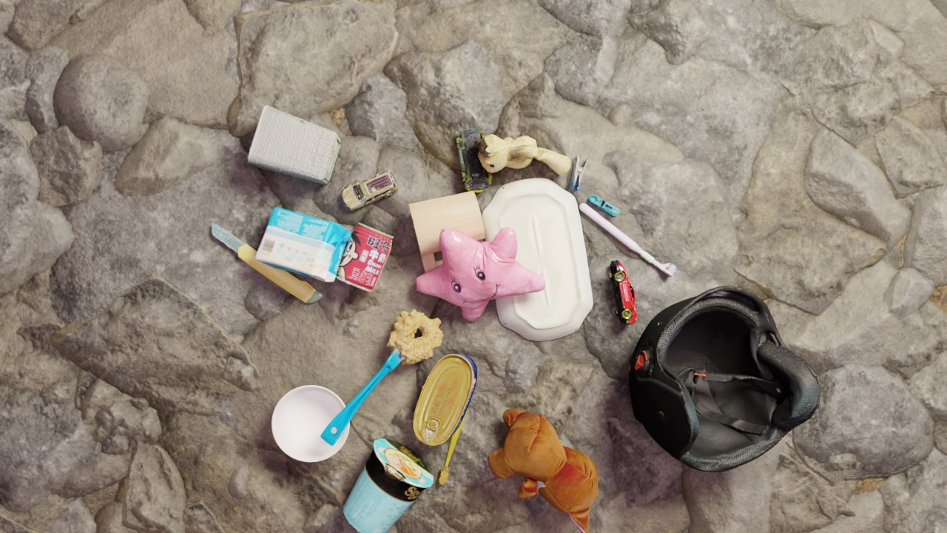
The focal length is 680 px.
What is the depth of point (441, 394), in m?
1.05
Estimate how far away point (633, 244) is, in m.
1.10
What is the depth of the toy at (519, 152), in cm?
106.2
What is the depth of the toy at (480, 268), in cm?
103.8
